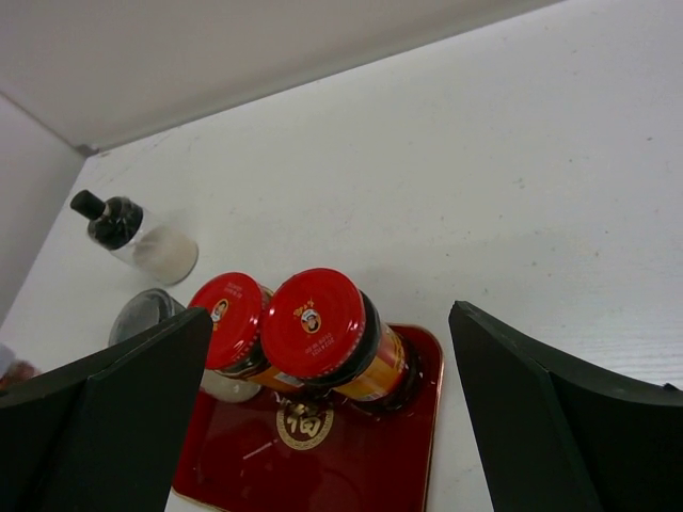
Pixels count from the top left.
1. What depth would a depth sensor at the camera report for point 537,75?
43.3 cm.
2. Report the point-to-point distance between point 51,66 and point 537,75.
72.5 cm.
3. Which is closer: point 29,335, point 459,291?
Point 459,291.
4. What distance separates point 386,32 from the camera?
55.9 cm.
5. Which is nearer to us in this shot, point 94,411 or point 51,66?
Point 94,411.
